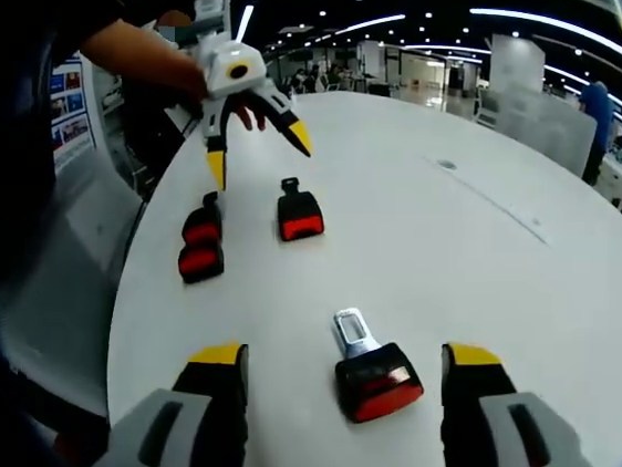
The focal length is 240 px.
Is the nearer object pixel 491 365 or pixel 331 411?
pixel 491 365

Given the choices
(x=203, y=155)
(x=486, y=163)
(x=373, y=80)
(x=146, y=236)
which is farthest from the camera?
(x=373, y=80)

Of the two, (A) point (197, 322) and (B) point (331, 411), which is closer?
(B) point (331, 411)

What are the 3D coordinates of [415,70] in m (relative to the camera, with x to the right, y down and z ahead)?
(2.426, -4.089, 4.290)

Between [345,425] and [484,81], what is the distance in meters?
6.15

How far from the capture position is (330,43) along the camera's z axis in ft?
14.77

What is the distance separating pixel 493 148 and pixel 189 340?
79.8cm

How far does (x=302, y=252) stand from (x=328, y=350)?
113 millimetres

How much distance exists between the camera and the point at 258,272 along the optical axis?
23.5 cm

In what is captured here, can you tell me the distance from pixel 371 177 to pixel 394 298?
235 mm

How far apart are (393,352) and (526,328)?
14.9 cm

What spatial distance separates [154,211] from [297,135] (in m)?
0.32

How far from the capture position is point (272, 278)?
22.8 centimetres

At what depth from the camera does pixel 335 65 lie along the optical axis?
4.84 meters

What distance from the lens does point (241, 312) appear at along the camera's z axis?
0.20 m

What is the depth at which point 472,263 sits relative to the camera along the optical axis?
207 mm

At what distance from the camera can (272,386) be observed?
145 mm

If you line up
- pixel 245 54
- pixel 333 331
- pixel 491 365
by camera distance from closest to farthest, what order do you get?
pixel 491 365
pixel 333 331
pixel 245 54

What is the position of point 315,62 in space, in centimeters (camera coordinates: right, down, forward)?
(-0.2, -442.8, 486.6)

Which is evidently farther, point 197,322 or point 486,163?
point 486,163

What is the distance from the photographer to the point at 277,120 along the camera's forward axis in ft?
0.89

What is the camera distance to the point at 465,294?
0.593ft

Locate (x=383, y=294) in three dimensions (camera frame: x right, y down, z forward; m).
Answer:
(0.065, 0.055, 0.198)
